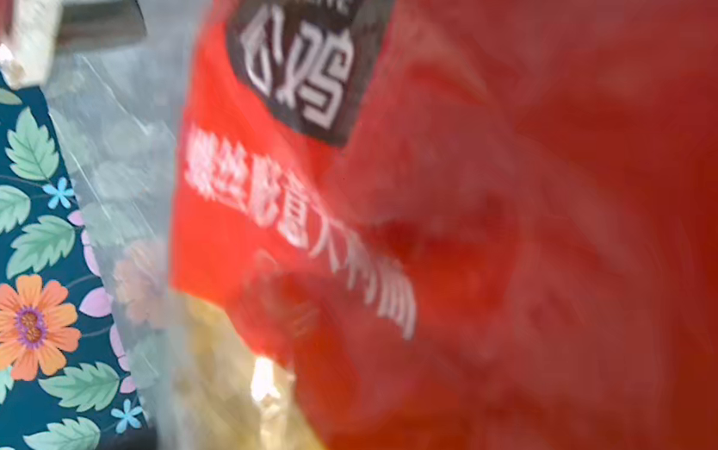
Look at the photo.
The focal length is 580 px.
For this photo, is the spot at x=290, y=92 or the spot at x=141, y=221 closer to the camera?
A. the spot at x=290, y=92
B. the spot at x=141, y=221
A
i need the depth for the spot at x=280, y=219
A. 113 millimetres
B. 37 millimetres
C. 64 millimetres
D. 199 millimetres
A
Report the depth value at the spot at x=51, y=312.
A. 671 millimetres
B. 320 millimetres
A
Between the spot at x=141, y=221 and the spot at x=84, y=152, what's the distance?
A. 156 millimetres
B. 304 millimetres
A
